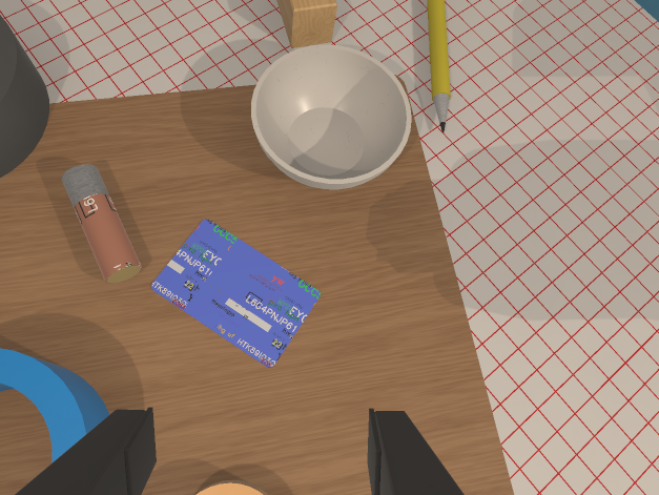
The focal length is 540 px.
sensor-to-bowl at (330, 116) distance: 36.0 cm.
the block at (305, 1) distance from viewpoint: 34.8 cm.
the card at (237, 292) distance from lens: 31.8 cm.
the block at (305, 1) ↔ the battery at (101, 224) distance: 19.0 cm.
